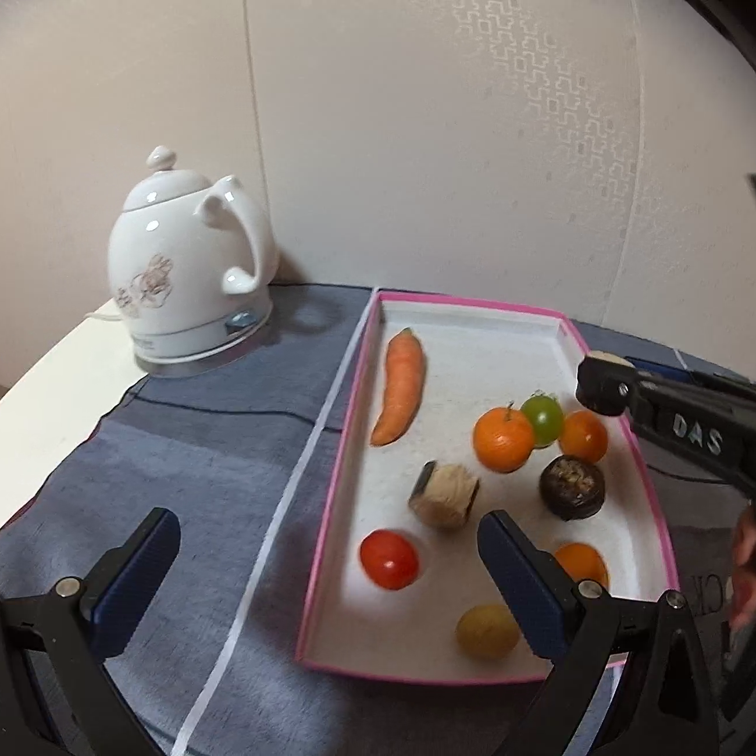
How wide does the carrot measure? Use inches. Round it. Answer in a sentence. I'd put it at 1 inch.
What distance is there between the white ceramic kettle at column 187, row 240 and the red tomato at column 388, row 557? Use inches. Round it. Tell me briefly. Looks like 10 inches.
